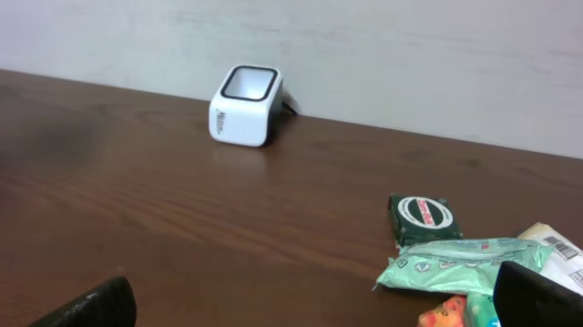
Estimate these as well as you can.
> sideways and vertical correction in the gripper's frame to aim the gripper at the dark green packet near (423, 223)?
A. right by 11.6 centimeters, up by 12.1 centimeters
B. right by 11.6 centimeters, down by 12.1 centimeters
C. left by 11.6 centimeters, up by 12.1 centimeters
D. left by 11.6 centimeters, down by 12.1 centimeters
B
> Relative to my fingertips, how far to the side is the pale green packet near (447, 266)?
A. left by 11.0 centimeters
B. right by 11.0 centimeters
B
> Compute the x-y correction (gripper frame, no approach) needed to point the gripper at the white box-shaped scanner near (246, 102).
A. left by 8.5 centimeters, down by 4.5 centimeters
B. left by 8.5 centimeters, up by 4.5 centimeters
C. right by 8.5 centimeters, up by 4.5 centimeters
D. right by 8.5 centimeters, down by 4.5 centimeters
A
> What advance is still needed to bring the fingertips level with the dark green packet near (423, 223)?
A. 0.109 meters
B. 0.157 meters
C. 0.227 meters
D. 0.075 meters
C
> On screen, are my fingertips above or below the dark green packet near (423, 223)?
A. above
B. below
B
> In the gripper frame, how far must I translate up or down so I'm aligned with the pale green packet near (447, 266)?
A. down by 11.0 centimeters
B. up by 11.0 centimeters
A
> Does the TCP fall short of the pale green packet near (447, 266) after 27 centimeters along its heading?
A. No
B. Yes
A
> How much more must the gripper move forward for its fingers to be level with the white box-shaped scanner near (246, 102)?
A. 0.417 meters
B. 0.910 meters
A
